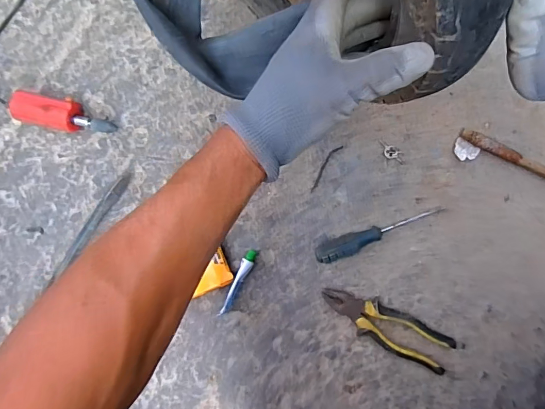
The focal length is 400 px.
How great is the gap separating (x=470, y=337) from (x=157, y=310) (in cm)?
45.5

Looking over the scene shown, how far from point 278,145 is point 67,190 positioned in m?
0.49

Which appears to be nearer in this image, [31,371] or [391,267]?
[31,371]

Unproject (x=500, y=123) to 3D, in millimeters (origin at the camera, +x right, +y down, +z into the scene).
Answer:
(324, -116, 539)

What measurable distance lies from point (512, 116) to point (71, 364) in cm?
57.9

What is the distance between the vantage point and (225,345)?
0.59 metres

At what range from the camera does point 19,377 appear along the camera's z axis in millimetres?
227

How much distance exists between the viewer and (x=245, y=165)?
26.9cm

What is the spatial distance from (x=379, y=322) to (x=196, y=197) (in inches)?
15.78

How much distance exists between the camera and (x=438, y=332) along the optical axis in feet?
1.75

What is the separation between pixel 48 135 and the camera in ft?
2.14

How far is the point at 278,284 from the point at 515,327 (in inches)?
13.16

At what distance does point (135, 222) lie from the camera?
0.26 meters

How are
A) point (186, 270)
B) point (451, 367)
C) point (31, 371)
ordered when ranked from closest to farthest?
point (31, 371)
point (186, 270)
point (451, 367)

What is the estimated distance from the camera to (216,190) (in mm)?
263

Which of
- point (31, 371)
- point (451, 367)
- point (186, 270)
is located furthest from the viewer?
point (451, 367)

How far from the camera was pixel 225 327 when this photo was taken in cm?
59.6

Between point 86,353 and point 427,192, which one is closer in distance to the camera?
point 86,353

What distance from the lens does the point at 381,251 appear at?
562 millimetres

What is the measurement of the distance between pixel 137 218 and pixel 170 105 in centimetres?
40.5

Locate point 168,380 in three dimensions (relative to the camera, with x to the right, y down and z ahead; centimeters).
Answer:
(-14.7, 25.3, 60.9)

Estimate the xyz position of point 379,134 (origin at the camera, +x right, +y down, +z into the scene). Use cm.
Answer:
(15.5, -10.1, 56.5)

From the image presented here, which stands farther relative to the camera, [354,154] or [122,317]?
[354,154]
